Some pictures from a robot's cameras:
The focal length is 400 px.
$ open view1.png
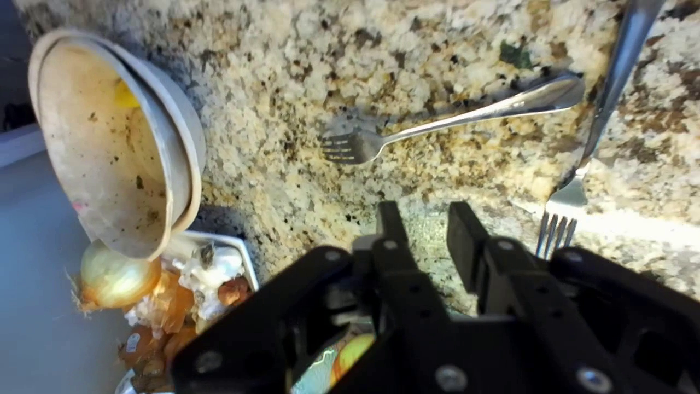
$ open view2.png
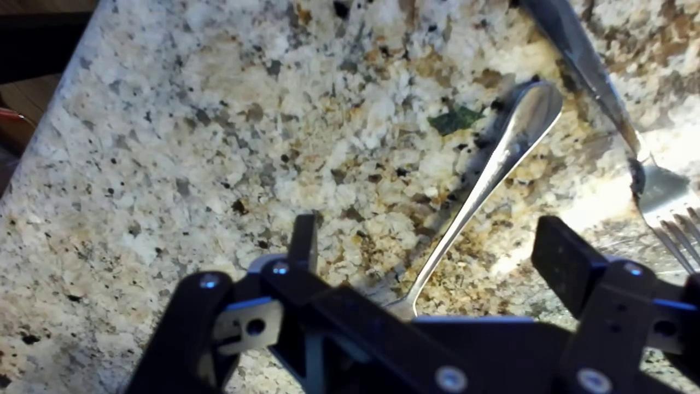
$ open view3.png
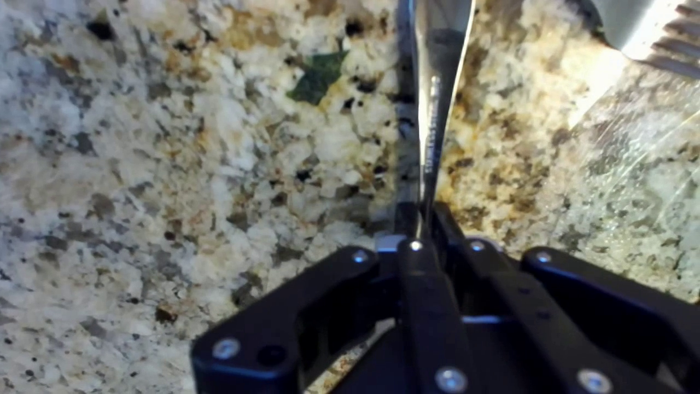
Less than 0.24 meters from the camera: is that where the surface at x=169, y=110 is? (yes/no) yes
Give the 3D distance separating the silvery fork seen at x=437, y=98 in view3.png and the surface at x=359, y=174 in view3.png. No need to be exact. 0.04 meters
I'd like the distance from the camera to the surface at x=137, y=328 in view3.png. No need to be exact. 0.20 meters
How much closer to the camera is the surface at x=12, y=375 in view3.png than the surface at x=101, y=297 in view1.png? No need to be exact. 0.26 meters
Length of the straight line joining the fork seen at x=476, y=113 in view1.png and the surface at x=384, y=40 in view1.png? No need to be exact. 0.08 meters
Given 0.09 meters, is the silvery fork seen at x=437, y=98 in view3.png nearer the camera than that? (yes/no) no
